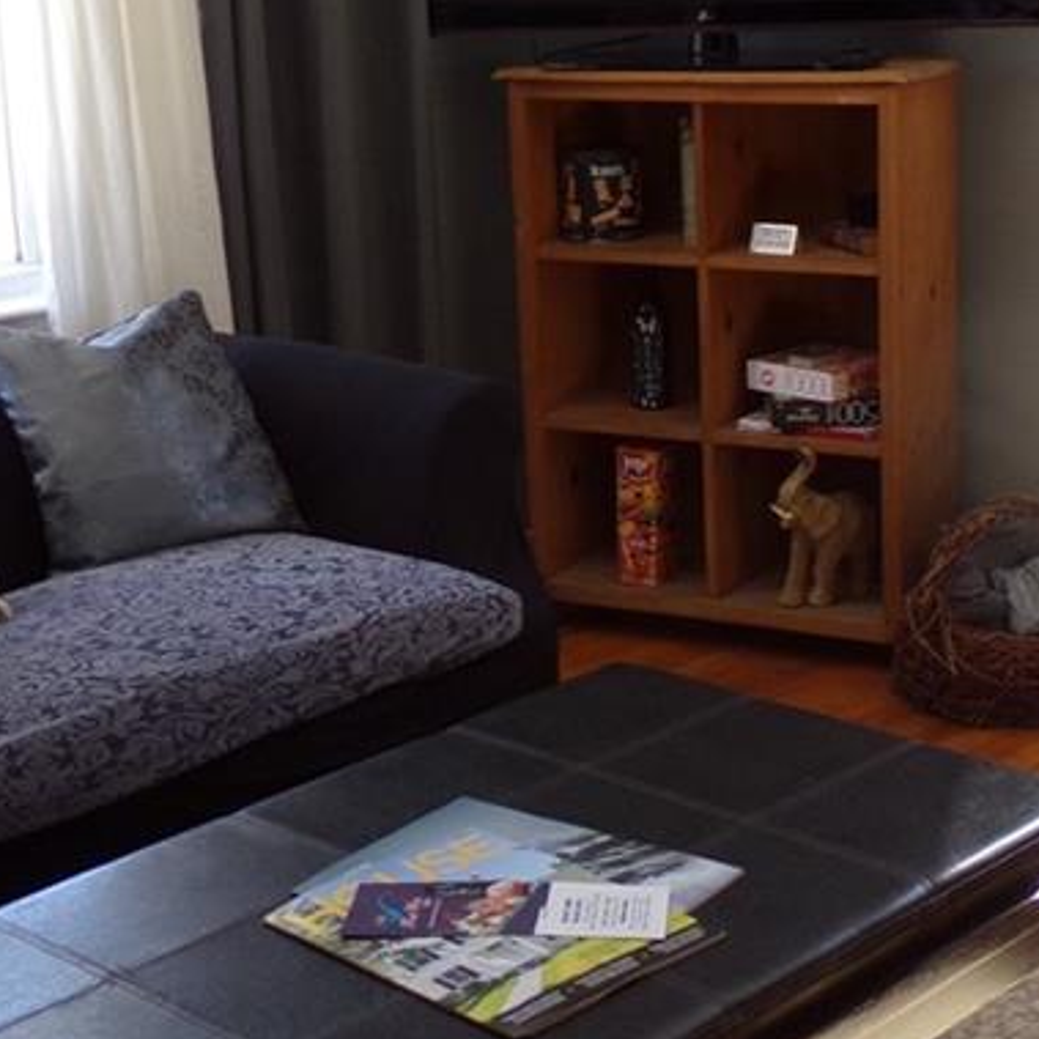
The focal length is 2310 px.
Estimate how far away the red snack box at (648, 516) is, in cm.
407.4
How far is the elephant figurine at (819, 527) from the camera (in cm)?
392.6
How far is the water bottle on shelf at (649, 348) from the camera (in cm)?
405.5
